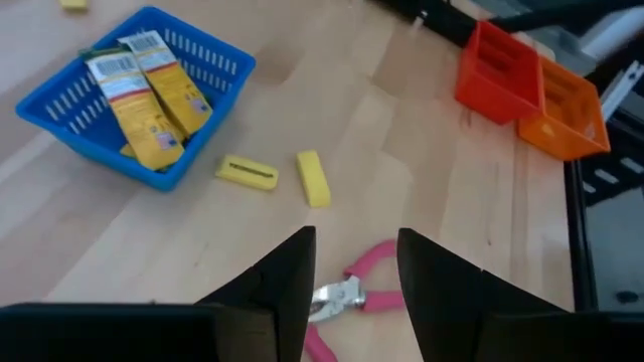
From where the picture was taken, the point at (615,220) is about 1854mm away.
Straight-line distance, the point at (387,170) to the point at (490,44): 330mm.
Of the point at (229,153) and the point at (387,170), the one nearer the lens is the point at (229,153).
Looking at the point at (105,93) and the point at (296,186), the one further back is the point at (296,186).
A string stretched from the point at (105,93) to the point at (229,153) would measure 113mm.
